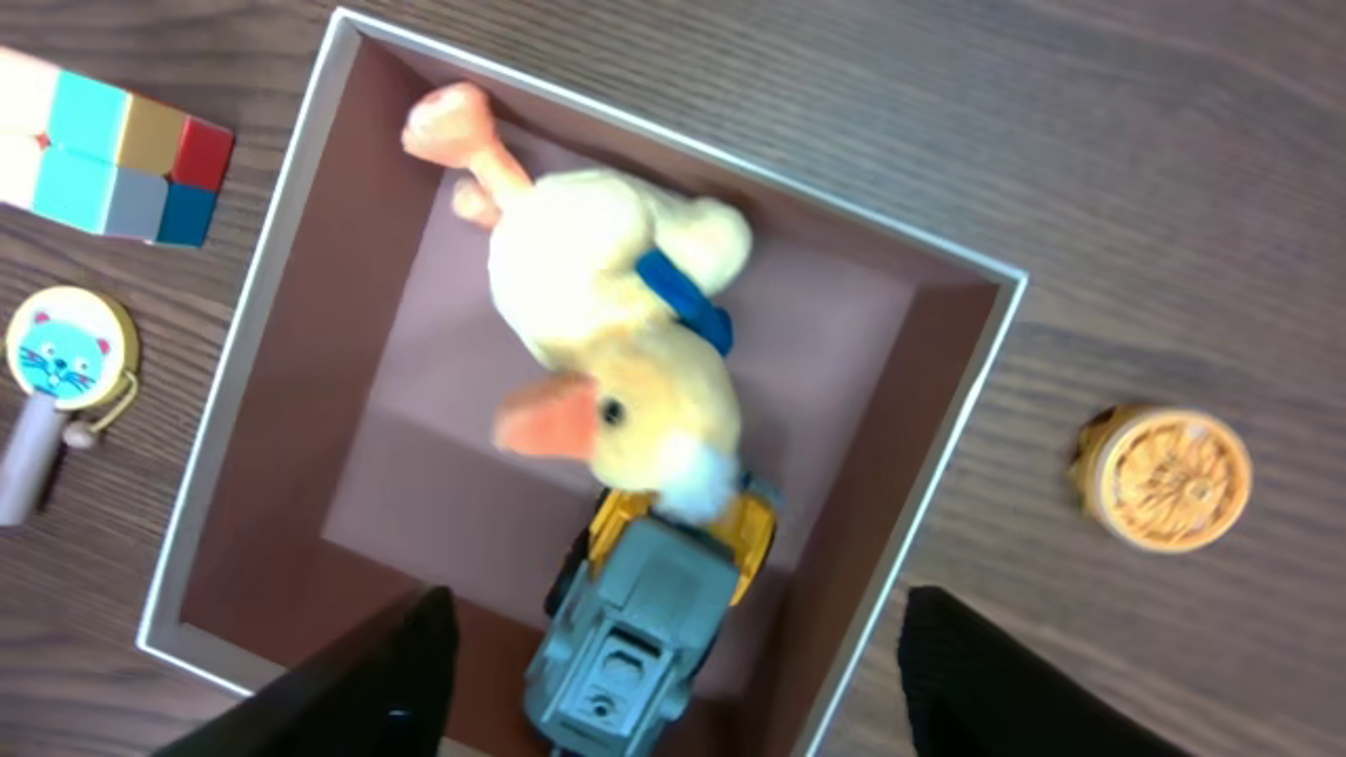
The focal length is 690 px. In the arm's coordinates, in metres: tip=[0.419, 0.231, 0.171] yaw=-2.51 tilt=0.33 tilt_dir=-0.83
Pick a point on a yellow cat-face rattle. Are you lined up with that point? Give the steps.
Yellow cat-face rattle: at (72, 345)
Spot straight below the gripper: (682, 458)
Gap right in the picture ≈ -0.250 m
Gap up in the picture ≈ 0.027 m
Picture right, in the arm's axes = (cos(yaw), sin(yaw)) = (cos(-2.51), sin(-2.51)) = (-0.807, -0.590)
Picture up, in the arm's axes = (-sin(yaw), cos(yaw)) = (0.590, -0.807)
Move = gap right * picture right + gap up * picture up = -0.250 * (-0.807, -0.590) + 0.027 * (0.590, -0.807) = (0.218, 0.126) m
Goal = tip + move = (0.419, 0.231) + (0.218, 0.126) = (0.637, 0.357) m
Length of the move = sqrt(0.218^2 + 0.126^2) = 0.252 m
Lined up (within 0.02 m)? 0.252 >= 0.02, so no
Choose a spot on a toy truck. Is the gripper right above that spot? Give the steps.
Toy truck: at (657, 577)
Spot straight below the gripper: (682, 458)
Gap right in the picture ≈ -0.007 m
Gap up in the picture ≈ -0.038 m
Picture right, in the arm's axes = (cos(yaw), sin(yaw)) = (cos(-2.51), sin(-2.51)) = (-0.807, -0.590)
Picture up, in the arm's axes = (-sin(yaw), cos(yaw)) = (0.590, -0.807)
Move = gap right * picture right + gap up * picture up = -0.007 * (-0.807, -0.590) + (-0.038) * (0.590, -0.807) = (-0.017, 0.035) m
Goal = tip + move = (0.419, 0.231) + (-0.017, 0.035) = (0.402, 0.266) m
Length of the move = sqrt((-0.017)^2 + 0.035^2) = 0.039 m
Lined up (within 0.02 m)? 0.039 >= 0.02, so no
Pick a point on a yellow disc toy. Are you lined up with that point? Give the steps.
Yellow disc toy: at (1166, 463)
Spot straight below the gripper: (682, 458)
Gap right in the picture ≈ 0.170 m
Gap up in the picture ≈ -0.010 m
Picture right, in the arm's axes = (cos(yaw), sin(yaw)) = (cos(-2.51), sin(-2.51)) = (-0.807, -0.590)
Picture up, in the arm's axes = (-sin(yaw), cos(yaw)) = (0.590, -0.807)
Move = gap right * picture right + gap up * picture up = 0.170 * (-0.807, -0.590) + (-0.010) * (0.590, -0.807) = (-0.143, -0.092) m
Goal = tip + move = (0.419, 0.231) + (-0.143, -0.092) = (0.276, 0.139) m
Length of the move = sqrt((-0.143)^2 + (-0.092)^2) = 0.170 m
Lined up (within 0.02 m)? 0.170 >= 0.02, so no
